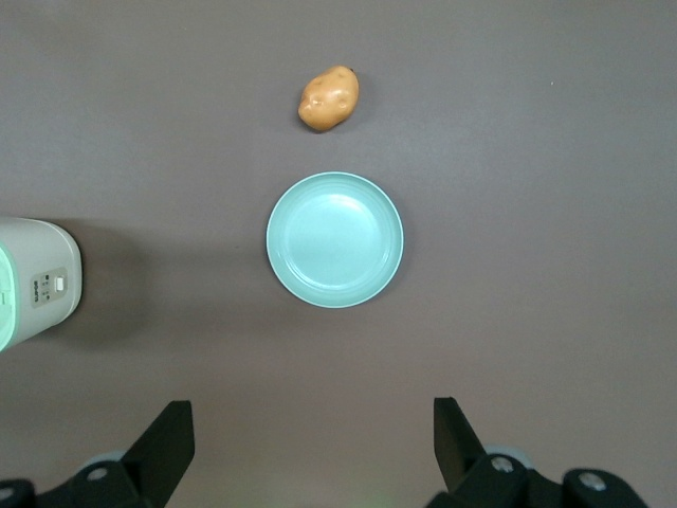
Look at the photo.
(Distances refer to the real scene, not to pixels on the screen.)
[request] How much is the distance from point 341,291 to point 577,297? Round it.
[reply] 37 cm or so.
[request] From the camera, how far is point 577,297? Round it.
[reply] About 63 cm from the camera.
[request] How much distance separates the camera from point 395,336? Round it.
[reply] I'd estimate 63 cm.
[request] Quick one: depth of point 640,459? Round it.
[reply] Close to 67 cm.
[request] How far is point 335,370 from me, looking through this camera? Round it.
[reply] It's 64 cm away.
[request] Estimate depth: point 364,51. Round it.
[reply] Estimated at 57 cm.
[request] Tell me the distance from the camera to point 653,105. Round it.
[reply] It's about 58 cm away.
